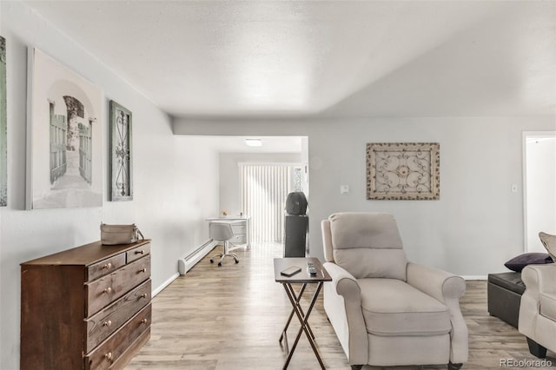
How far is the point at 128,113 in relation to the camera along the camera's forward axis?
2857 mm

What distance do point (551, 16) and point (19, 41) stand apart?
10.4 ft

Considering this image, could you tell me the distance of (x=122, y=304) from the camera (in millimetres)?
1949

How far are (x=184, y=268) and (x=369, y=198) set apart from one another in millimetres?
2970

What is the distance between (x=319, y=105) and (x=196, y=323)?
2.81m

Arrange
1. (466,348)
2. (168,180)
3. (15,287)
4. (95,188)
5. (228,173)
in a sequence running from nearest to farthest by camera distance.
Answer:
1. (15,287)
2. (466,348)
3. (95,188)
4. (168,180)
5. (228,173)

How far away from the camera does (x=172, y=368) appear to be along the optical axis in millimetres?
2072

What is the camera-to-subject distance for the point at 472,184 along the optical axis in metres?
4.17

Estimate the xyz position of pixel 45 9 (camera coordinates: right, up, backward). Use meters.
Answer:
(-1.40, 1.05, -1.71)

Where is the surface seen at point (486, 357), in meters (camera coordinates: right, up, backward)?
(1.61, -1.33, -2.20)

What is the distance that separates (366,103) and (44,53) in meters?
3.10

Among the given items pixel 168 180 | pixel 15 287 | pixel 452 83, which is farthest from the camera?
pixel 168 180

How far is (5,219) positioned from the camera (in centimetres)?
155

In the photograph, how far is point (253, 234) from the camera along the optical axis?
23.9ft

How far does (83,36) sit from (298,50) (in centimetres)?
153

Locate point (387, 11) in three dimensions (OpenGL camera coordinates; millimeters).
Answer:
(659, 1039, -1708)

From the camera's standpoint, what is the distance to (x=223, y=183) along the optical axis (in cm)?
723

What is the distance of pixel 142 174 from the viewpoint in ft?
10.5

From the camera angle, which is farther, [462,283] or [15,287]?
[462,283]

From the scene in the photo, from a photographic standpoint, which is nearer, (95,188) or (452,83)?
(95,188)

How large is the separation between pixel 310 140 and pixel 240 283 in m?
2.30

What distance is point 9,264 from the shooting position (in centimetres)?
156
